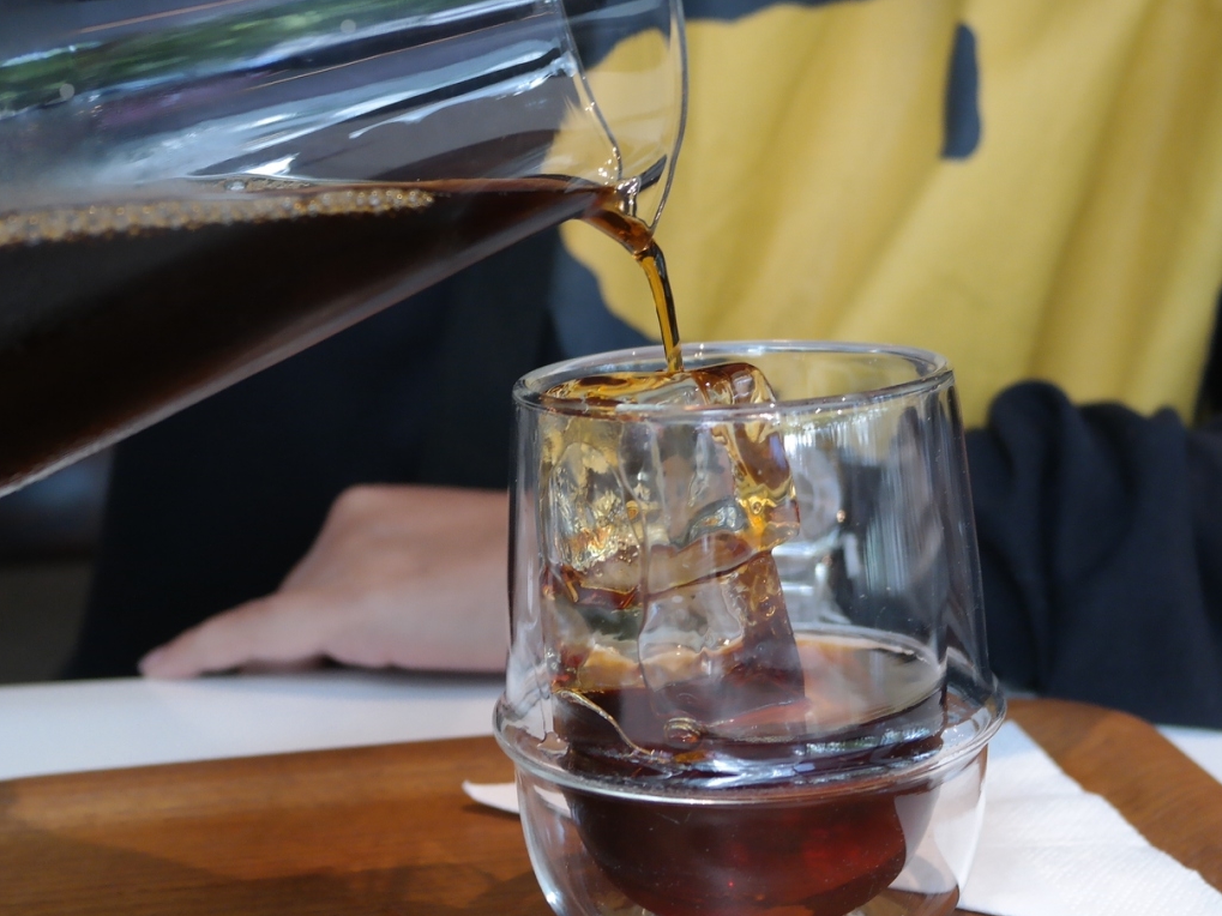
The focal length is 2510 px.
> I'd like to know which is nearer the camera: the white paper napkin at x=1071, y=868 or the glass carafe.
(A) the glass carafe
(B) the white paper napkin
A
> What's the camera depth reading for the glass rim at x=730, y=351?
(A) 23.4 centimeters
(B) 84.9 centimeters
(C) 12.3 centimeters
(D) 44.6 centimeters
D
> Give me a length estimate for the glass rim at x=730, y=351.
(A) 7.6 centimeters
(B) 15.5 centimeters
A
